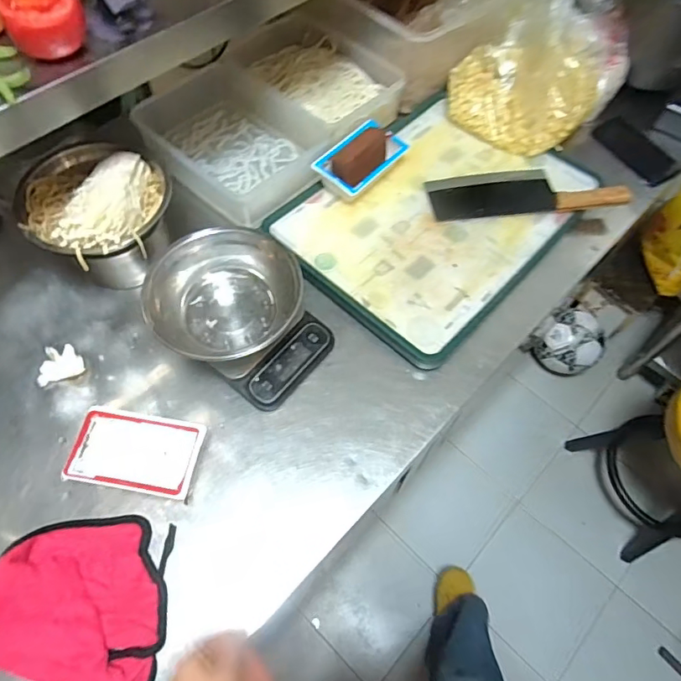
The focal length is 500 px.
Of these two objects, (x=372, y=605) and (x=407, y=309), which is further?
(x=372, y=605)

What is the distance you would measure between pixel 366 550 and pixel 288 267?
0.89m

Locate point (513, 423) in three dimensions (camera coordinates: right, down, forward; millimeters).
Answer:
(497, 239, 1433)

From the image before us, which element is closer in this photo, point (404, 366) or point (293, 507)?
point (293, 507)

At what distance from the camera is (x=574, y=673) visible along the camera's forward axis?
1.28 meters

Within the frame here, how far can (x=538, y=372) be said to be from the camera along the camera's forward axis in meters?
1.45

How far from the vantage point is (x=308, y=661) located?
1142mm

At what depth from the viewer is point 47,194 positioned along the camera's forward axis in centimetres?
64.9

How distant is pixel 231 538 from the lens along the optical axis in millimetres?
573

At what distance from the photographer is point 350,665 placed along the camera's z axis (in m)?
1.15

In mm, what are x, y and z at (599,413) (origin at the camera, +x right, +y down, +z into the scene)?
(751, 213, 1449)

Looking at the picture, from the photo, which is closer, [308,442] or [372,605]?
[308,442]

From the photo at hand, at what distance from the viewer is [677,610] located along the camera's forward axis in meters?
1.22

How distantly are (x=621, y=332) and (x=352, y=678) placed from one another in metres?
1.17

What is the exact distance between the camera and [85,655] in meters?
0.49

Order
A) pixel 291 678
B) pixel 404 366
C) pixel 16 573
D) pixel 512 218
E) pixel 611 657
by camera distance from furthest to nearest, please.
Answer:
pixel 611 657 > pixel 291 678 > pixel 512 218 > pixel 404 366 > pixel 16 573

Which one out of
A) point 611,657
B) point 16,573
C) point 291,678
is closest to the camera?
point 16,573

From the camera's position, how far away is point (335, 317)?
689 millimetres

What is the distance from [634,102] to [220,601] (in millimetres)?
1039

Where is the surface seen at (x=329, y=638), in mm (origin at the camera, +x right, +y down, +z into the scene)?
(-26, 696, 1166)

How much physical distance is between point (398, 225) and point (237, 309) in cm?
28.2

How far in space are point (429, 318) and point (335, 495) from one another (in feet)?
0.88

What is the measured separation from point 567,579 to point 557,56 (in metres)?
1.23
